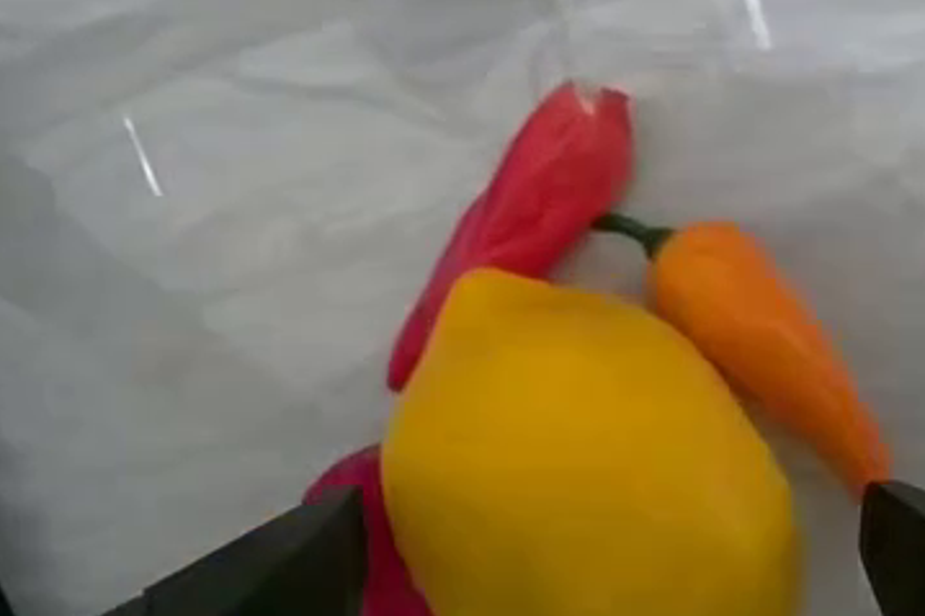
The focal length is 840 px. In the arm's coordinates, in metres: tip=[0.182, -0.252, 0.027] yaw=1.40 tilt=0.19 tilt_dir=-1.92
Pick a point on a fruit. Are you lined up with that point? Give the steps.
Fruit: at (586, 514)
Spot straight below the gripper: (612, 525)
Offset right in the image ≈ -0.001 m
Offset up in the image ≈ 0.012 m
Image right, in the arm's axes = (cos(yaw), sin(yaw)) = (cos(1.40), sin(1.40)) = (0.170, 0.985)
Image up, in the arm's axes = (-sin(yaw), cos(yaw)) = (-0.985, 0.170)
Move = offset right × image right + offset up × image up = -0.001 × (0.170, 0.985) + 0.012 × (-0.985, 0.170) = (-0.012, 0.001) m
Goal = tip + move = (0.182, -0.252) + (-0.012, 0.001) = (0.170, -0.251) m
Length of the move = √((-0.012)² + 0.001²) = 0.012 m
Lined up (within 0.02 m)? 0.012 < 0.02, so yes
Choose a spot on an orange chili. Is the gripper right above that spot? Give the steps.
Orange chili: at (774, 354)
Spot straight below the gripper: (612, 525)
Offset right in the image ≈ 0.020 m
Offset up in the image ≈ 0.021 m
Image right, in the arm's axes = (cos(yaw), sin(yaw)) = (cos(1.40), sin(1.40)) = (0.170, 0.985)
Image up, in the arm's axes = (-sin(yaw), cos(yaw)) = (-0.985, 0.170)
Move = offset right × image right + offset up × image up = 0.020 × (0.170, 0.985) + 0.021 × (-0.985, 0.170) = (-0.017, 0.023) m
Goal = tip + move = (0.182, -0.252) + (-0.017, 0.023) = (0.165, -0.229) m
Length of the move = √((-0.017)² + 0.023²) = 0.029 m
Lined up (within 0.02 m)? 0.029 ≥ 0.02, so no
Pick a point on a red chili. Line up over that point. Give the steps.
Red chili: at (524, 215)
Spot straight below the gripper: (612, 525)
Offset right in the image ≈ -0.015 m
Offset up in the image ≈ 0.039 m
Image right, in the arm's axes = (cos(yaw), sin(yaw)) = (cos(1.40), sin(1.40)) = (0.170, 0.985)
Image up, in the arm's axes = (-sin(yaw), cos(yaw)) = (-0.985, 0.170)
Move = offset right × image right + offset up × image up = -0.015 × (0.170, 0.985) + 0.039 × (-0.985, 0.170) = (-0.041, -0.008) m
Goal = tip + move = (0.182, -0.252) + (-0.041, -0.008) = (0.141, -0.260) m
Length of the move = √((-0.041)² + (-0.008)²) = 0.042 m
Lined up already (within 0.02 m)? 0.042 ≥ 0.02, so no
